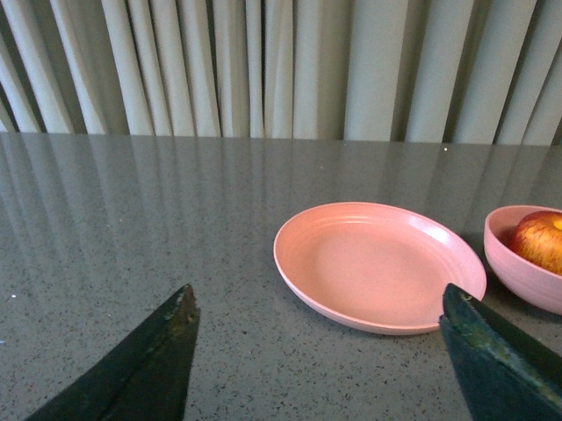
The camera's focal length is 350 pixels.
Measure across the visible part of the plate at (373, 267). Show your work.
Actual size ≈ 18.6 cm
Edges: (273, 244), (484, 292)
Size in pixels = √((484 − 273)² + (292 − 244)²) = 216 px
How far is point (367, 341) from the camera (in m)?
0.272
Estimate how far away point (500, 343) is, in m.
0.074
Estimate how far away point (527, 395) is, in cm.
6.8
